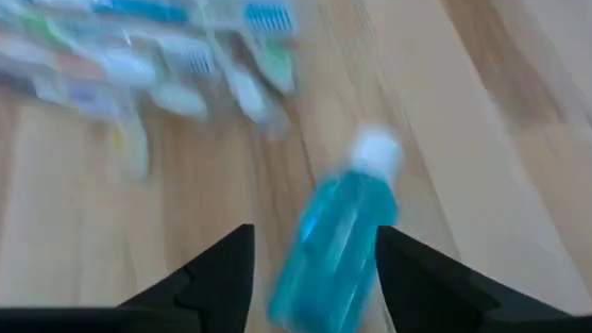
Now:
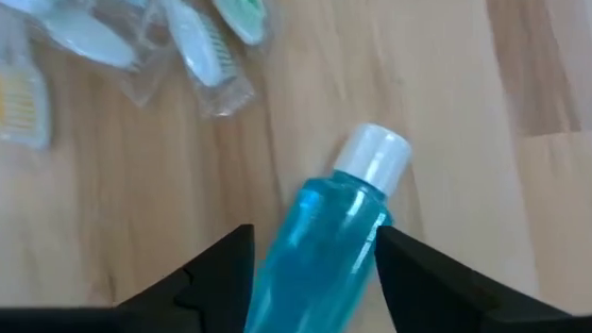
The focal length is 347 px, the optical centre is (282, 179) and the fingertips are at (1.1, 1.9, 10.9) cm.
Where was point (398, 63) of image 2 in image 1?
[398, 89]
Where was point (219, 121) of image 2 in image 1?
[266, 144]
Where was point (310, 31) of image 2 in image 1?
[328, 78]
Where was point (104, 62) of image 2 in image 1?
[185, 113]
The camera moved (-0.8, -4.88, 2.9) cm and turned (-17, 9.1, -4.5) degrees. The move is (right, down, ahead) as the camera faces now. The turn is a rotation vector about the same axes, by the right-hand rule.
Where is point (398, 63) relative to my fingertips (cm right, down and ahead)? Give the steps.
In image 1: (398, 89)
Lens distortion: small
With the camera's turn undone = (398, 89) rotated by (17, -9.1, 4.5) degrees = (361, -18)
Shift in y = -18 - 63 = -81 px
Pixels from centre = -18 - 179 = -197 px
Depth = (focal length × move down - pixels from centre × move ahead) / shift = (347 × (-4.88) - (-197) × 2.9) / (-81) = (-1693.36 - (-571.3)) / (-81) = -1122.06 / (-81) = 13.9 cm
Right of the camera = (x - centre x) × depth / focal length = (398 - 282) × 13.9 / 347 = 4.6 cm
Down from the camera = (y - centre y) × depth / focal length = (63 - 179) × 13.9 / 347 = -4.6 cm
Offset = (right, down, depth) - fingertips = (4.6, -4.6, 13.9) - (1.1, 1.9, 10.9) = (3.5, -6.5, 3.0) cm
Would the fingertips close on that exact spot? no
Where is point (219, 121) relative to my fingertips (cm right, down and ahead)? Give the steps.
In image 1: (266, 144)
Lens distortion: small
With the camera's turn undone = (266, 144) rotated by (17, -9.1, 4.5) degrees = (213, 28)
Shift in y = 28 - 121 = -93 px
Pixels from centre = 28 - 179 = -151 px
Depth = (focal length × move down - pixels from centre × move ahead) / shift = (347 × (-4.88) - (-151) × 2.9) / (-93) = (-1693.36 - (-437.9)) / (-93) = -1255.46 / (-93) = 13.5 cm
Right of the camera = (x - centre x) × depth / focal length = (219 - 282) × 13.5 / 347 = -2.5 cm
Down from the camera = (y - centre y) × depth / focal length = (121 - 179) × 13.5 / 347 = -2.3 cm
Offset = (right, down, depth) - fingertips = (-2.5, -2.3, 13.5) - (1.1, 1.9, 10.9) = (-3.6, -4.2, 2.6) cm
Would the fingertips close on that exact spot? no
